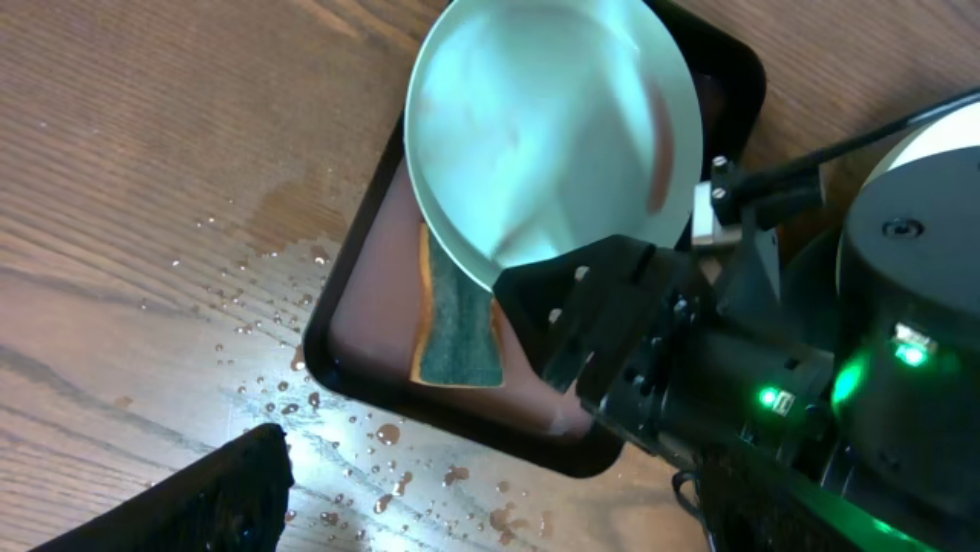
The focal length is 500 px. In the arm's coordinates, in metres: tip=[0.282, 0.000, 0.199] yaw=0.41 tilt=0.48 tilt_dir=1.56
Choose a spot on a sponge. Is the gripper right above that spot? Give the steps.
Sponge: pixel (457, 331)
Going straight down, the gripper lands at: (421, 327)
Gap right in the picture ~ 0.020 m
Gap up in the picture ~ -0.001 m
Picture right, in the arm's axes = (cos(yaw), sin(yaw)) = (cos(0.41), sin(0.41)) = (0.917, 0.399)
Picture up, in the arm's axes = (-sin(yaw), cos(yaw)) = (-0.399, 0.917)
Move = gap right * picture right + gap up * picture up = 0.020 * (0.917, 0.399) + (-0.001) * (-0.399, 0.917) = (0.019, 0.007) m
Target = tip + move = (0.282, 0.000) + (0.019, 0.007) = (0.301, 0.007) m
Length of the move = sqrt(0.019**2 + 0.007**2) = 0.02025 m
Lined up (within 0.02 m)? 0.02025 >= 0.02, so no
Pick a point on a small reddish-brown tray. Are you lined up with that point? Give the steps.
Small reddish-brown tray: pixel (375, 307)
Going straight down, the gripper lands at: (421, 327)
Gap right in the picture ~ -0.025 m
Gap up in the picture ~ 0.012 m
Picture right, in the arm's axes = (cos(yaw), sin(yaw)) = (cos(0.41), sin(0.41)) = (0.917, 0.399)
Picture up, in the arm's axes = (-sin(yaw), cos(yaw)) = (-0.399, 0.917)
Move = gap right * picture right + gap up * picture up = -0.025 * (0.917, 0.399) + 0.012 * (-0.399, 0.917) = (-0.028, 0.001) m
Target = tip + move = (0.282, 0.000) + (-0.028, 0.001) = (0.254, 0.001) m
Length of the move = sqrt((-0.028)**2 + 0.001**2) = 0.028 m
Lined up (within 0.02 m)? 0.028 >= 0.02, so no
